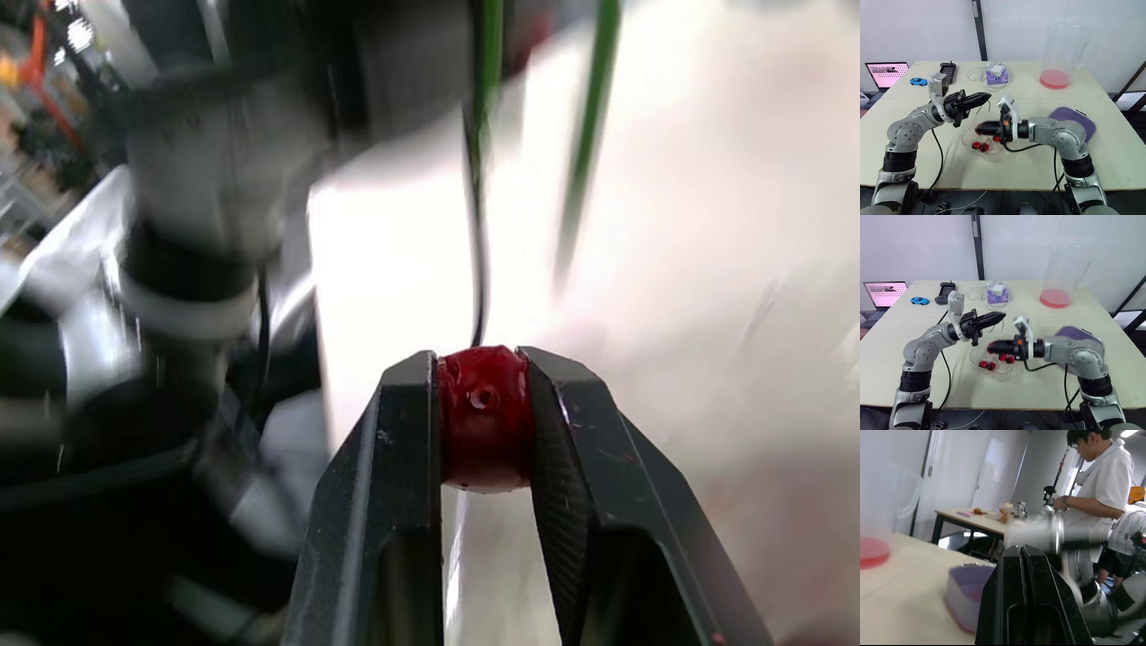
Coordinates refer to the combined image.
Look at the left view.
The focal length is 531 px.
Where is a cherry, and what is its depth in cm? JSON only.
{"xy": [481, 416], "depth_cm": 8.3}
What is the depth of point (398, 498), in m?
0.060
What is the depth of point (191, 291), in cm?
23.1
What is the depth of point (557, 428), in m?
0.071
